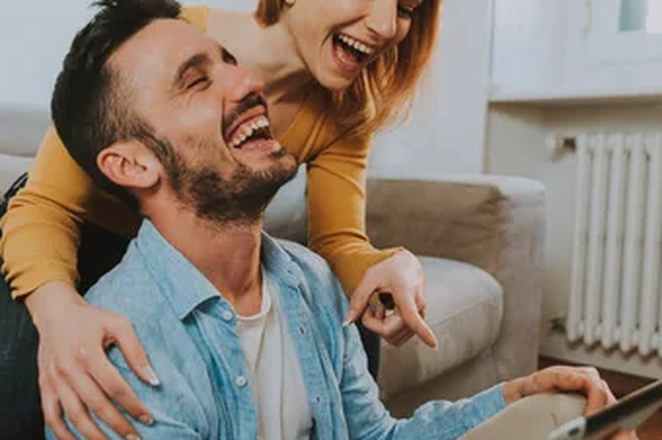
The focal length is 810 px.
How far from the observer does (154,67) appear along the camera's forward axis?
849mm

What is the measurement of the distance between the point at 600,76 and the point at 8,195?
2.14m

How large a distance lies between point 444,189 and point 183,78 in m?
1.17

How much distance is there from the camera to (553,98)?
2467 mm

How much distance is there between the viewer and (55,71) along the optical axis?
2068 millimetres

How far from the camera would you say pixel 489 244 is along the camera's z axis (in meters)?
1.89

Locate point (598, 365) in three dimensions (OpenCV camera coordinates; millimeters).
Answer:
(866, 470, 2675)

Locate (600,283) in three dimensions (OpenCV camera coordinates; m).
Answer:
(0.84, 0.20, 2.56)

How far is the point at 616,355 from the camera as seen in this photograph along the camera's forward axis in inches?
104

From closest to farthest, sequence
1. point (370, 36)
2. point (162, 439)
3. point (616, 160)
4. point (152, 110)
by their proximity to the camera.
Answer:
point (162, 439), point (152, 110), point (370, 36), point (616, 160)

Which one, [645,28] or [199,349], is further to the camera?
[645,28]

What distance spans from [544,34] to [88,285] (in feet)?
7.14

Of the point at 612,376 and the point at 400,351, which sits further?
the point at 612,376

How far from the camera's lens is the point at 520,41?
8.89 feet

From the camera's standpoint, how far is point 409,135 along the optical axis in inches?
109

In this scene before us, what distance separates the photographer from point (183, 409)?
2.35ft

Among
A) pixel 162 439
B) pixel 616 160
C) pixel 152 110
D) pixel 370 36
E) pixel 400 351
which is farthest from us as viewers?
pixel 616 160

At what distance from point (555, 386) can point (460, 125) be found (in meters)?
1.88

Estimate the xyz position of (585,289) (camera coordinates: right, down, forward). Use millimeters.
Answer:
(795, 217, 2590)

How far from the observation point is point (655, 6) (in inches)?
104

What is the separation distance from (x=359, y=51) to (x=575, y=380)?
1.71ft

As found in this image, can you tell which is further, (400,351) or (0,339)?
(400,351)

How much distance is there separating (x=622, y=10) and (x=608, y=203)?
0.67 m
